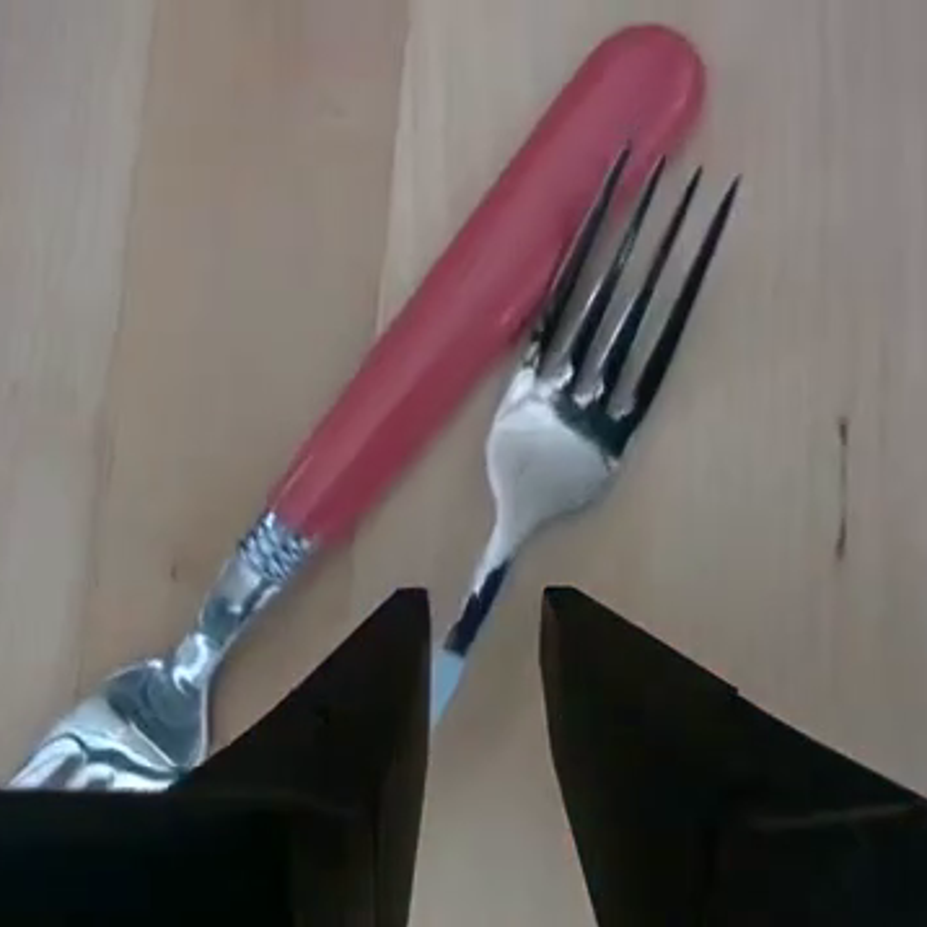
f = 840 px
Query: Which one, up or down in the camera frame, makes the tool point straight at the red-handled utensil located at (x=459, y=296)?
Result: up
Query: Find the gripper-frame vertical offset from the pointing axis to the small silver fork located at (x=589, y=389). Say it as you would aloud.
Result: one inch up
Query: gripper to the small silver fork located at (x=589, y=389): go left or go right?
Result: right
